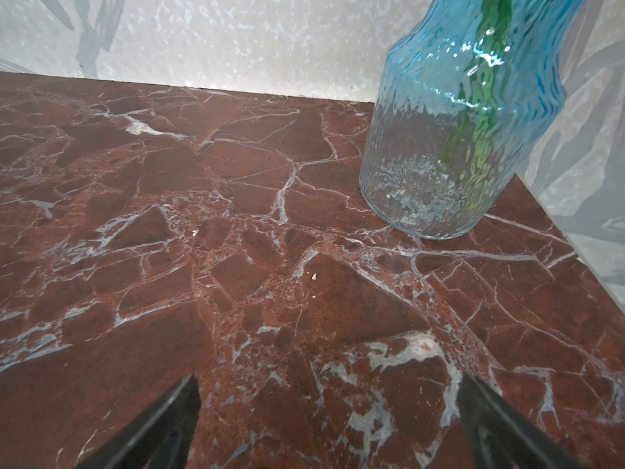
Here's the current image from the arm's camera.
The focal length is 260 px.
the spot at pixel (340, 153) depth value: 0.298 meters.
viewer distance to the spot at pixel (606, 403): 0.154 meters.
the spot at pixel (105, 362) z distance from camera: 0.159 meters.
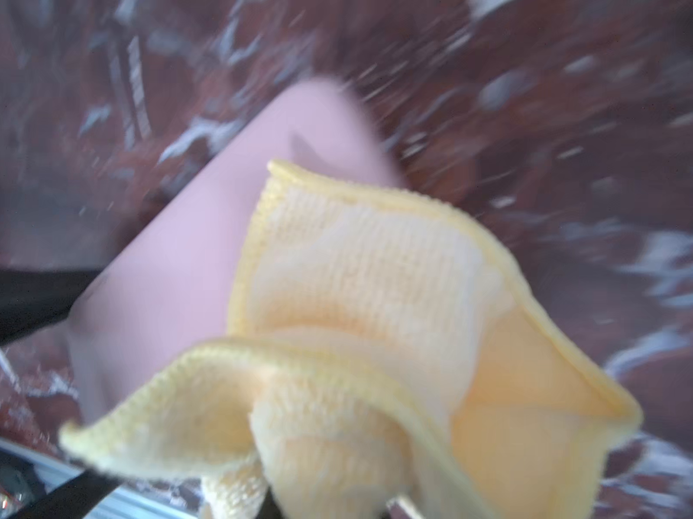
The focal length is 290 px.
the spot at pixel (122, 272) depth value: 0.118 meters.
viewer distance to the spot at pixel (597, 206): 0.100 meters.
the spot at pixel (120, 349) z distance from camera: 0.121 meters.
